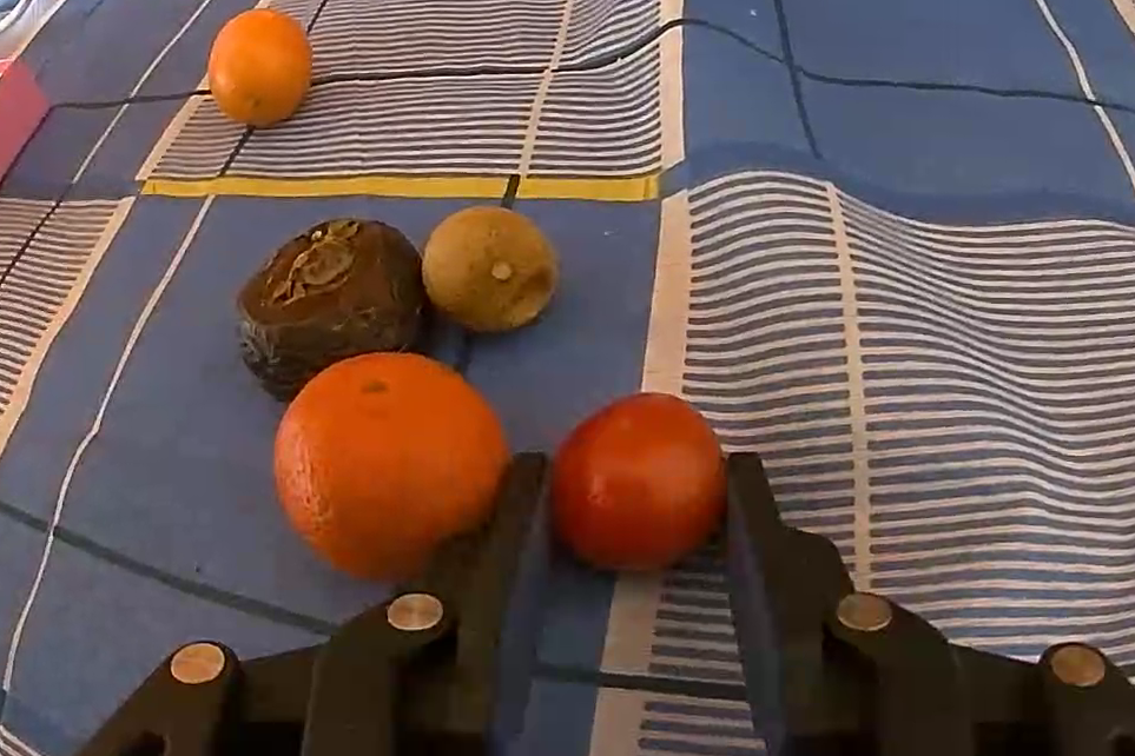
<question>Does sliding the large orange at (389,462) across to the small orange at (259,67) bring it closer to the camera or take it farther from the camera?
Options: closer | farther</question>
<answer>farther</answer>
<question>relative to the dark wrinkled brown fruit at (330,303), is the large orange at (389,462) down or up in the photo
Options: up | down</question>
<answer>down</answer>
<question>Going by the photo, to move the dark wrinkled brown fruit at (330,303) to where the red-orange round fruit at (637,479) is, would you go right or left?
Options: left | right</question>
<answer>right</answer>
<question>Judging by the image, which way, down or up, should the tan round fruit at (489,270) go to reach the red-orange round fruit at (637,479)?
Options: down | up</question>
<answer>down</answer>
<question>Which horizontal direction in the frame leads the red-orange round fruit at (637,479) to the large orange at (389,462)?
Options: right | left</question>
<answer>left</answer>
